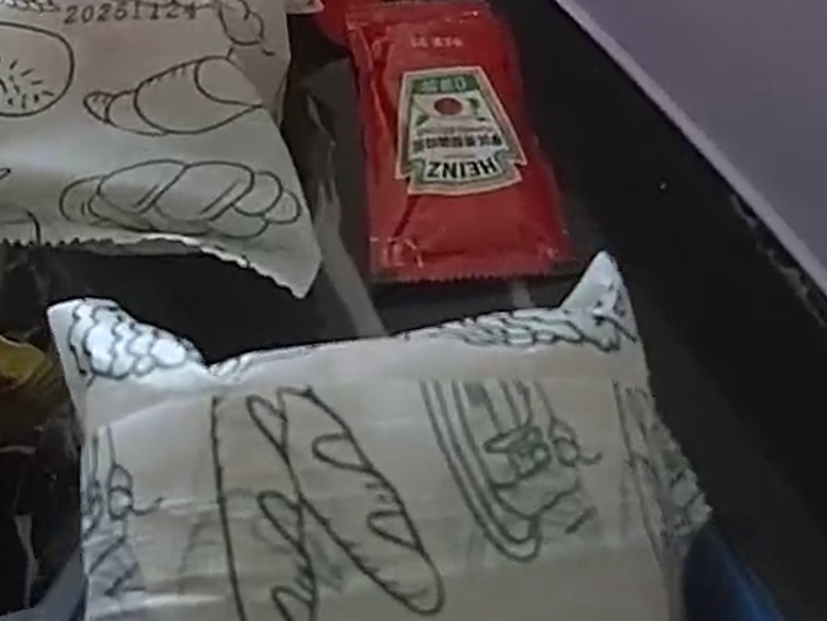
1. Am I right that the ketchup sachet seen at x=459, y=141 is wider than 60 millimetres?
Nope.
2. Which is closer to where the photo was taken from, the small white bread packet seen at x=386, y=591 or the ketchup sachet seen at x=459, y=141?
The small white bread packet.
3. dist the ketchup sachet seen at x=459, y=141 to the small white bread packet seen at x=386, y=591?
10.8 centimetres.
